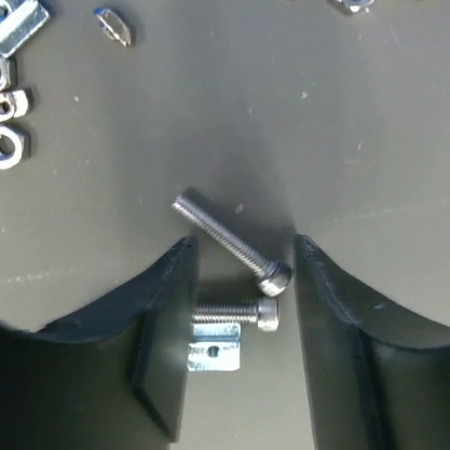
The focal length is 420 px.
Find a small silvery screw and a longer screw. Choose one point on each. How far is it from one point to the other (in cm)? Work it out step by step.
Small silvery screw: at (261, 314), depth ≈ 15.4 cm
Longer screw: at (273, 274), depth ≈ 15.5 cm
Offset across the image ≈ 1.5 cm
Depth offset = 15.5 − 15.4 = 0.1 cm
Distance = √(offset across the image² + depth offset²) = √(1.5² + 0.1²) = 1.5 cm
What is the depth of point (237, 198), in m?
0.15
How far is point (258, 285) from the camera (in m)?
0.16
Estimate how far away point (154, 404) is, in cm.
8.0
